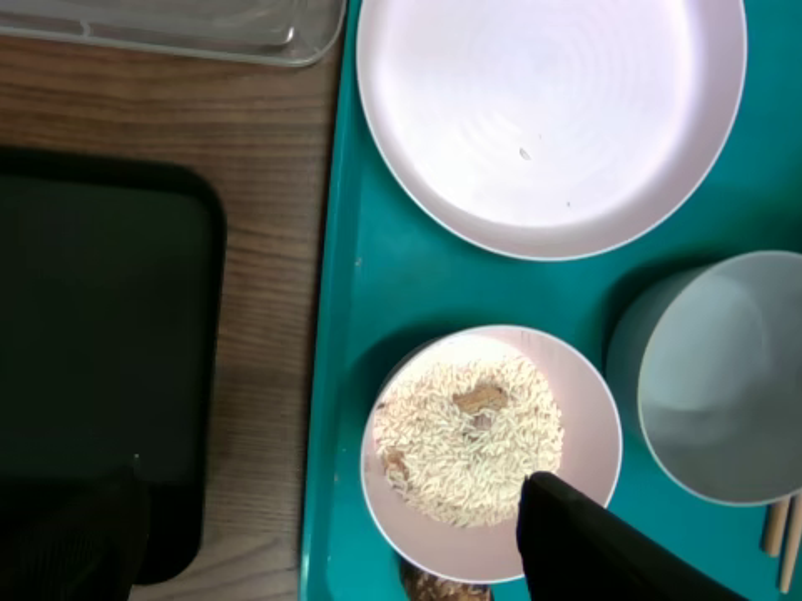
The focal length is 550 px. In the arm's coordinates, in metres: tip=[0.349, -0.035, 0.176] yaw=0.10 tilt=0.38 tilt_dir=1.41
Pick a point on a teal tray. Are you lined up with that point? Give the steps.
Teal tray: at (418, 286)
Going straight down, the gripper lands at: (298, 335)
Error right in the picture ≈ 0.060 m
Error up in the picture ≈ 0.025 m
Picture right, in the arm's axes = (cos(yaw), sin(yaw)) = (cos(0.10), sin(0.10)) = (0.995, 0.100)
Picture up, in the arm's axes = (-sin(yaw), cos(yaw)) = (-0.100, 0.995)
Move = error right × picture right + error up × picture up = 0.060 × (0.995, 0.100) + 0.025 × (-0.100, 0.995) = (0.057, 0.031) m
New position = tip + move = (0.349, -0.035) + (0.057, 0.031) = (0.406, -0.004) m
Length of the move = √(0.057² + 0.031²) = 0.065 m
Lined up (within 0.02 m)? 0.065 ≥ 0.02, so no
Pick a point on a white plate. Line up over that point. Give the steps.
White plate: at (552, 106)
Going straight down, the gripper lands at: (298, 335)
Error right in the picture ≈ 0.125 m
Error up in the picture ≈ 0.115 m
Picture right, in the arm's axes = (cos(yaw), sin(yaw)) = (cos(0.10), sin(0.10)) = (0.995, 0.100)
Picture up, in the arm's axes = (-sin(yaw), cos(yaw)) = (-0.100, 0.995)
Move = error right × picture right + error up × picture up = 0.125 × (0.995, 0.100) + 0.115 × (-0.100, 0.995) = (0.113, 0.127) m
New position = tip + move = (0.349, -0.035) + (0.113, 0.127) = (0.462, 0.092) m
Length of the move = √(0.113² + 0.127²) = 0.170 m
Lined up before moving (within 0.02 m)? 0.170 ≥ 0.02, so no
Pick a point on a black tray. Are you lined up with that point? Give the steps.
Black tray: at (12, 267)
Going straight down, the gripper lands at: (298, 335)
Error right in the picture ≈ -0.135 m
Error up in the picture ≈ 0.035 m
Picture right, in the arm's axes = (cos(yaw), sin(yaw)) = (cos(0.10), sin(0.10)) = (0.995, 0.100)
Picture up, in the arm's axes = (-sin(yaw), cos(yaw)) = (-0.100, 0.995)
Move = error right × picture right + error up × picture up = -0.135 × (0.995, 0.100) + 0.035 × (-0.100, 0.995) = (-0.138, 0.021) m
New position = tip + move = (0.349, -0.035) + (-0.138, 0.021) = (0.211, -0.014) m
Length of the move = √((-0.138)² + 0.021²) = 0.140 m
Lined up (within 0.02 m)? 0.140 ≥ 0.02, so no
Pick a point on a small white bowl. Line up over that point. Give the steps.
Small white bowl: at (465, 553)
Going straight down, the gripper lands at: (298, 335)
Error right in the picture ≈ 0.078 m
Error up in the picture ≈ -0.101 m
Picture right, in the arm's axes = (cos(yaw), sin(yaw)) = (cos(0.10), sin(0.10)) = (0.995, 0.100)
Picture up, in the arm's axes = (-sin(yaw), cos(yaw)) = (-0.100, 0.995)
Move = error right × picture right + error up × picture up = 0.078 × (0.995, 0.100) + (-0.101) × (-0.100, 0.995) = (0.088, -0.093) m
New position = tip + move = (0.349, -0.035) + (0.088, -0.093) = (0.437, -0.128) m
Length of the move = √(0.088² + (-0.093)²) = 0.128 m
Lined up before moving (within 0.02 m)? 0.128 ≥ 0.02, so no
